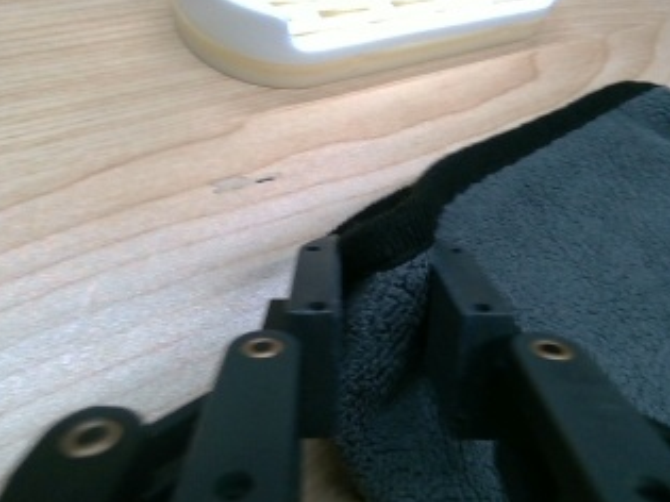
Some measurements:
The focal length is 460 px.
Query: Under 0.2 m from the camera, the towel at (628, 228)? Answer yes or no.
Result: yes
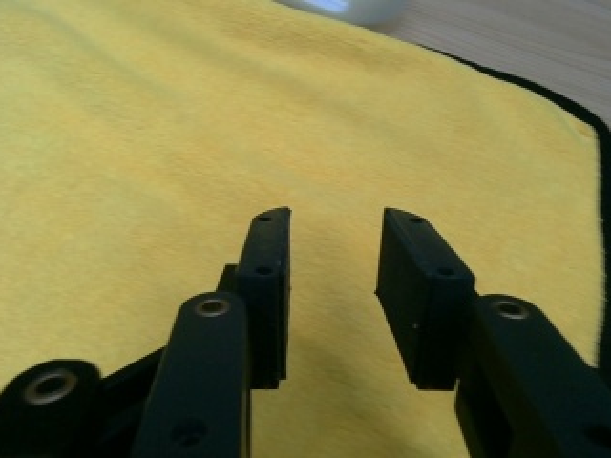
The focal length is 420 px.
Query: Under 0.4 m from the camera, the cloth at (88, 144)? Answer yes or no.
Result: yes
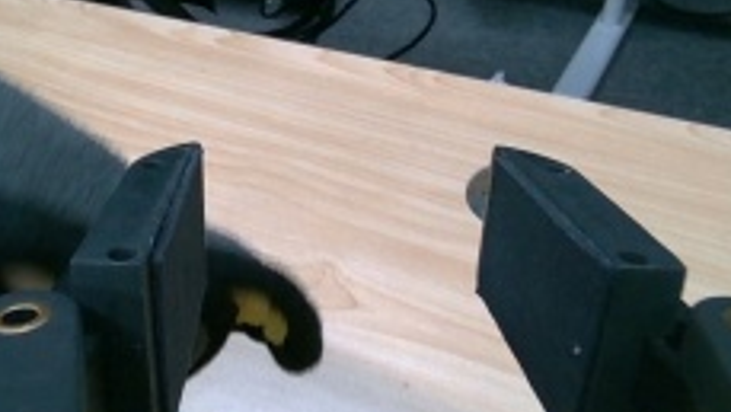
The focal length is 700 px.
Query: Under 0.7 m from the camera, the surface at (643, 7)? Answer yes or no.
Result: no
